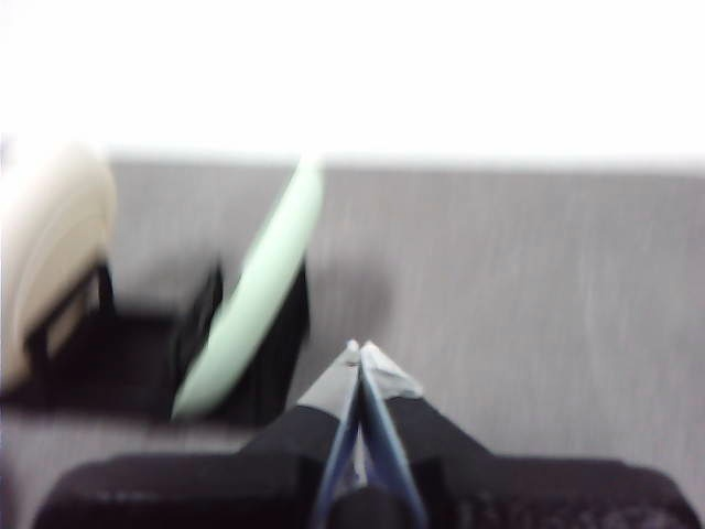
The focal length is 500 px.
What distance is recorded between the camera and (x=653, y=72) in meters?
0.670

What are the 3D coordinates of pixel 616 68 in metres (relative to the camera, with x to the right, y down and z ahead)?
(0.344, -0.262, 0.673)

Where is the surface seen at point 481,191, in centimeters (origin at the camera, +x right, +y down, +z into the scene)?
(16.6, -9.9, 68.3)

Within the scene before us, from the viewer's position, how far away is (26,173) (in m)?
0.300

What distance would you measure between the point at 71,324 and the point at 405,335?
0.921ft

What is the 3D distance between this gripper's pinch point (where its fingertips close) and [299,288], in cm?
24.2

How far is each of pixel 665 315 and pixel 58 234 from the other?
509 mm

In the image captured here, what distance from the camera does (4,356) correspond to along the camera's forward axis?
0.327 metres

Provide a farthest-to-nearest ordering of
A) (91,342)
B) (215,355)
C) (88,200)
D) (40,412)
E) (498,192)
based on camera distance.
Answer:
(498,192)
(91,342)
(40,412)
(88,200)
(215,355)

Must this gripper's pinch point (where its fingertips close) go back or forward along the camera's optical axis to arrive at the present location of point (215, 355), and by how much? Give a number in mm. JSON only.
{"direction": "forward", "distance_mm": 140}

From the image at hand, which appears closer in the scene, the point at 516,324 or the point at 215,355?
the point at 215,355

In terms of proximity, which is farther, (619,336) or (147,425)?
(619,336)

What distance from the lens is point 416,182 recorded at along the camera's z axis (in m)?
0.706

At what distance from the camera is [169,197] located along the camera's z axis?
2.199ft

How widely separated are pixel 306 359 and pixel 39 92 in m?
0.683

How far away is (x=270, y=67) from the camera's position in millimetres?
726

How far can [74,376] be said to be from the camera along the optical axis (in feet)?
1.306

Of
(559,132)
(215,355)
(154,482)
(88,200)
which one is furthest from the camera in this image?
(559,132)

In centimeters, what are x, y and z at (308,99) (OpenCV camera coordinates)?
(-7.9, -24.6, 74.8)

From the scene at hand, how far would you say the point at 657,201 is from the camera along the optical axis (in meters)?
0.656

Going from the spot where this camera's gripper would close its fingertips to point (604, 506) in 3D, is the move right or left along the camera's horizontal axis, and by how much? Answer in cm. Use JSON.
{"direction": "right", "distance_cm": 2.6}

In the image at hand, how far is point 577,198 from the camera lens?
2.177ft

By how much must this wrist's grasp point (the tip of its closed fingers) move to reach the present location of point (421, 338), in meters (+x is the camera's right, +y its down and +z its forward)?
(0.054, 0.042, 0.312)

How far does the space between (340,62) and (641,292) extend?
49.1cm

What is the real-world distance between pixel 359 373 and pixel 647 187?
2.331ft

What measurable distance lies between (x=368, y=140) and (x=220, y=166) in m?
0.229

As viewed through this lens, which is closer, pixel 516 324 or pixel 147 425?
pixel 147 425
